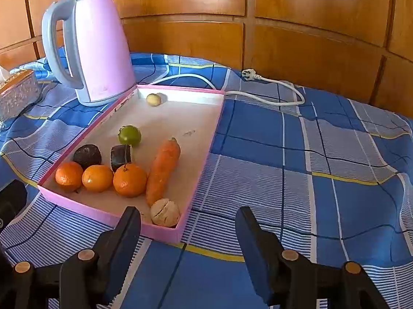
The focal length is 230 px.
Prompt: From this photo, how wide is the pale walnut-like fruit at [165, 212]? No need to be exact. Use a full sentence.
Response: The width across the pale walnut-like fruit at [165, 212] works out to 3 centimeters.

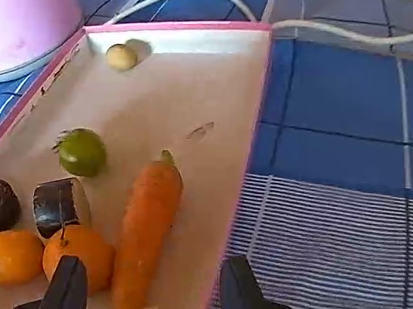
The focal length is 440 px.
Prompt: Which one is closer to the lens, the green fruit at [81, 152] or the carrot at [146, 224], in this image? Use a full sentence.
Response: In this photo, of the green fruit at [81, 152] and the carrot at [146, 224], the one closer to the camera is the carrot.

